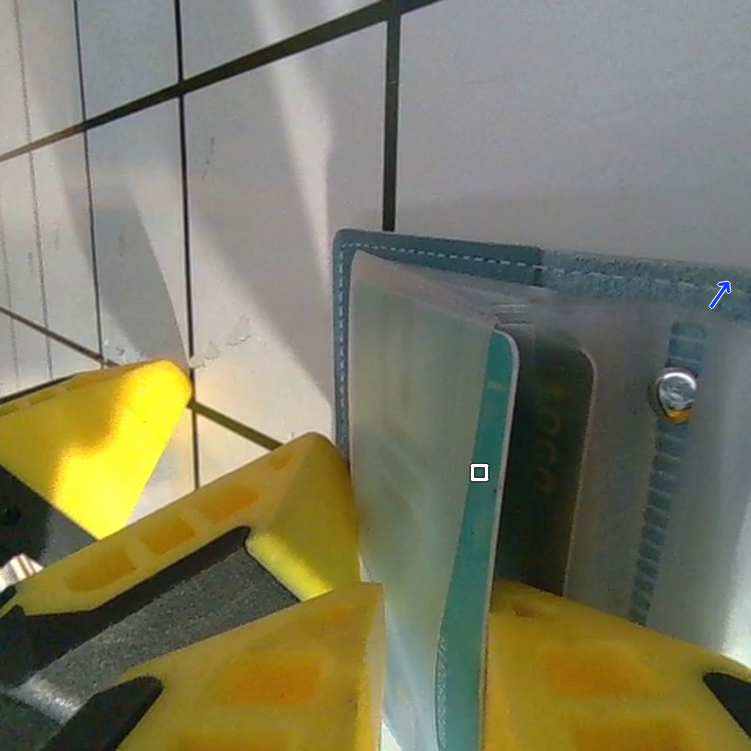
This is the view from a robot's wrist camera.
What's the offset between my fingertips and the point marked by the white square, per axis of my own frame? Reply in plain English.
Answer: Roughly 7 millimeters to the right, 25 millimeters up and 0 millimeters forward.
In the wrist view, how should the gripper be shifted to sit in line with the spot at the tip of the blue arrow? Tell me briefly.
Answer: 37 millimeters to the right and 49 millimeters up, roughly.
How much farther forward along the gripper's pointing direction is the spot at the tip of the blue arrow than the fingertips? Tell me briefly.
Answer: Looks like 7 millimeters.
